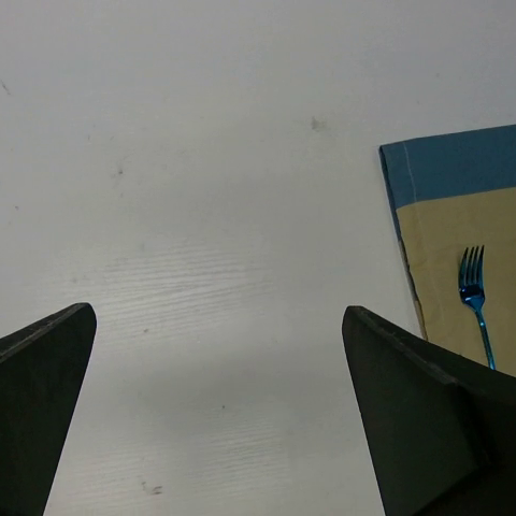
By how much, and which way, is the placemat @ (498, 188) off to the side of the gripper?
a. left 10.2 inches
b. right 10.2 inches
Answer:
b
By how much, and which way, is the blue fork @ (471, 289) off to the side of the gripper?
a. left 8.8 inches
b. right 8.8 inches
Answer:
b
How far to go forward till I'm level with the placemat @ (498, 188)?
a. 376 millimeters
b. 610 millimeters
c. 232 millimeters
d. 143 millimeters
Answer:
c
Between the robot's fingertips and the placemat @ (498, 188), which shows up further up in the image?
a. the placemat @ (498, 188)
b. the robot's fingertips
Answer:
a
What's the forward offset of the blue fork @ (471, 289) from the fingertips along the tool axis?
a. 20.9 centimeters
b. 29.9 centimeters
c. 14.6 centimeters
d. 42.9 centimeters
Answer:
c
